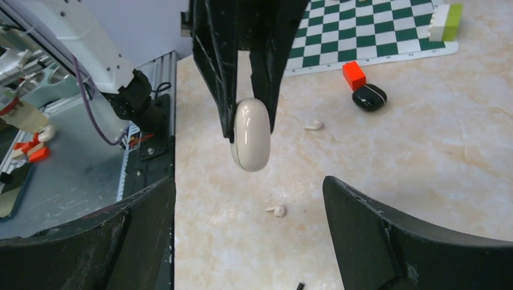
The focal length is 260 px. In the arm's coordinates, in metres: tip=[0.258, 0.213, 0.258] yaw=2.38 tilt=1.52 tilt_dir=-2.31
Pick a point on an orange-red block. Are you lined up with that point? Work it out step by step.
Orange-red block: pixel (355, 78)
Spot straight below the gripper: (311, 272)
Error right in the image ≈ 0.121 m
Error up in the image ≈ 0.303 m
Image right, in the arm's axes = (cos(yaw), sin(yaw)) = (cos(2.38), sin(2.38)) = (-0.724, 0.690)
Image up, in the arm's axes = (-sin(yaw), cos(yaw)) = (-0.690, -0.724)
Move = error right × image right + error up × image up = 0.121 × (-0.724, 0.690) + 0.303 × (-0.690, -0.724) = (-0.297, -0.136) m
New position = tip + move = (0.258, 0.213) + (-0.297, -0.136) = (-0.039, 0.077) m
Length of the move = √((-0.297)² + (-0.136)²) = 0.327 m
Lined up (within 0.02 m)? 0.327 ≥ 0.02, so no
